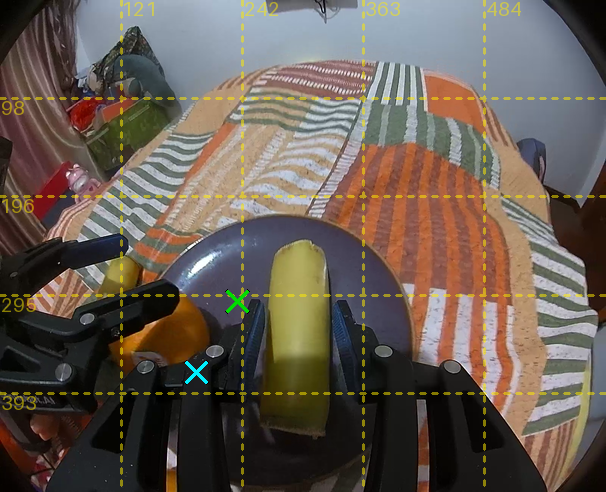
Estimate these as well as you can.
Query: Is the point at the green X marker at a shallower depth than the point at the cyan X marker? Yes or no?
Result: no
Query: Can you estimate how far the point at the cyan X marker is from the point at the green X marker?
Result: It comes to 9.7cm.
